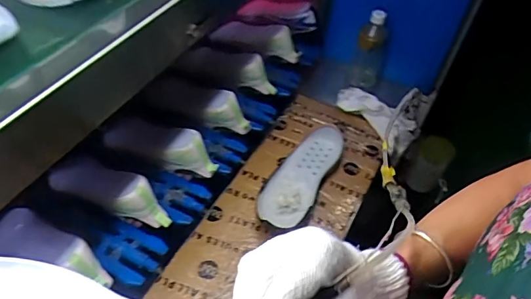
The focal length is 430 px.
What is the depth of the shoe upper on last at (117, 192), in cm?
73.7
